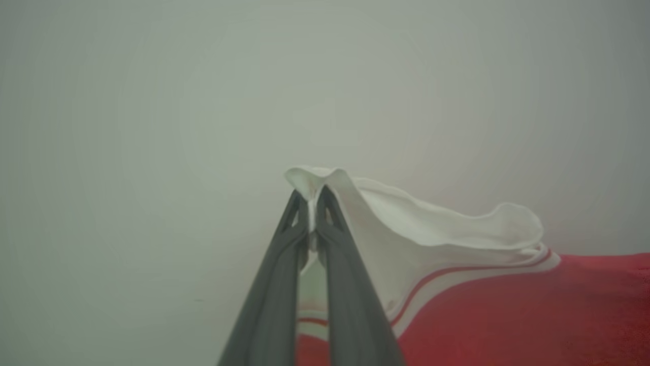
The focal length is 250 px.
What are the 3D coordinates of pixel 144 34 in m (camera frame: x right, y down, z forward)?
(-0.156, -0.122, 0.210)

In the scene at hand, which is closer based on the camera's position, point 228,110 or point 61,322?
point 228,110

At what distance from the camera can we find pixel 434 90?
218mm

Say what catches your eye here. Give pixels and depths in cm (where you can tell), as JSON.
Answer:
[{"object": "plain pale wall", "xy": [203, 101], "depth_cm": 20.9}, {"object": "garment", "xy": [508, 310]}]

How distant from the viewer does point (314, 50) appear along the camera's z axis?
0.213 meters

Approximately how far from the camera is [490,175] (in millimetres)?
239

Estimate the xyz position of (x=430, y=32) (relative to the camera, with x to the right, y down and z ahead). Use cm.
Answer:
(9.5, -12.7, 22.0)

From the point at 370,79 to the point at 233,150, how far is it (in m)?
0.133

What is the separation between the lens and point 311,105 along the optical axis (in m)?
0.214

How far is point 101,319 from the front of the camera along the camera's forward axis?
0.250m

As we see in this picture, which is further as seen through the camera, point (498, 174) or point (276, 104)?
point (498, 174)

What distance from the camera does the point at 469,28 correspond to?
0.754ft

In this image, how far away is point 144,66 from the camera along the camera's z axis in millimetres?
205

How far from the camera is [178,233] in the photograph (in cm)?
23.3

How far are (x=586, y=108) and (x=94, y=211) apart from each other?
0.481m

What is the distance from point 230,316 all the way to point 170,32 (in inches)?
11.00

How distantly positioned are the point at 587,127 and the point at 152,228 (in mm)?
435
